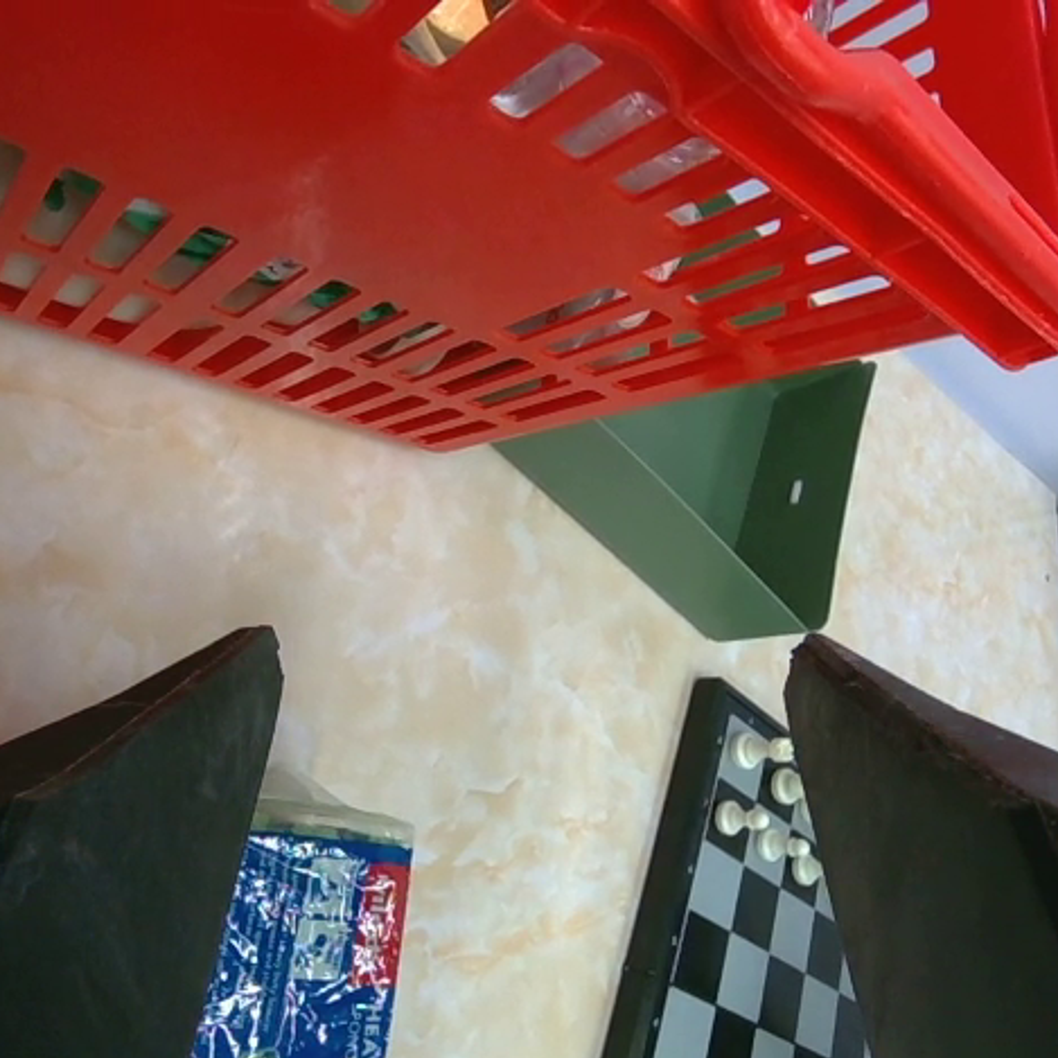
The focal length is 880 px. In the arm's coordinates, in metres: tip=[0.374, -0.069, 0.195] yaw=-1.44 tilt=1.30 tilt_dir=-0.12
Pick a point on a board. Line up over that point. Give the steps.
Board: pixel (738, 993)
Spot straight below the gripper: (160, 741)
Offset right in the image ~ 0.272 m
Offset up in the image ~ -0.095 m
Image right, in the arm's axes = (cos(yaw), sin(yaw)) = (cos(-1.44), sin(-1.44)) = (0.130, -0.991)
Image up, in the arm's axes = (-sin(yaw), cos(yaw)) = (0.991, 0.130)
Move = offset right * image right + offset up * image up = 0.272 * (0.130, -0.991) + (-0.095) * (0.991, 0.130) = (-0.059, -0.282) m
Target = tip + move = (0.374, -0.069) + (-0.059, -0.282) = (0.315, -0.351) m
Distance to move = sqrt((-0.059)**2 + (-0.282)**2) = 0.288 m
Lined up before the move (within 0.02 m)? 0.288 >= 0.02, so no
